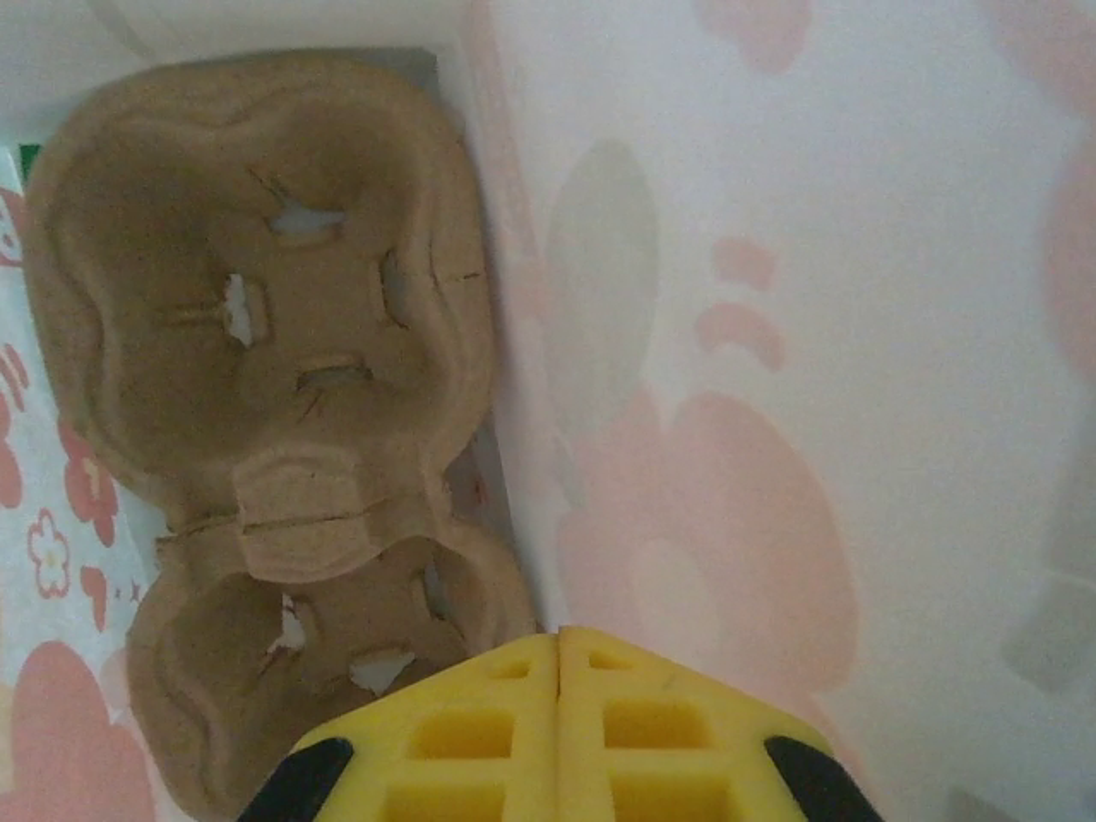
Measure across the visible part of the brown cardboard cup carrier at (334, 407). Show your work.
True size ≈ 9.9 cm
Endpoints: (106, 467), (492, 367)
Size in the image = √((492 - 106)² + (467 - 367)²) = 399 px
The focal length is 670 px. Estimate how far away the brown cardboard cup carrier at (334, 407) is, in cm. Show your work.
Distance = focal length · true size / size in the image = 670 · 9.9 / 399 = 16.6 cm
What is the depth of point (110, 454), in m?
0.163
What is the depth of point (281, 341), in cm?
20.6
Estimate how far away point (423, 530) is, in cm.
17.9
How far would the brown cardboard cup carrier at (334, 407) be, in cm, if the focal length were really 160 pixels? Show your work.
Distance = focal length · true size / size in the image = 160 · 9.9 / 399 = 4.0 cm
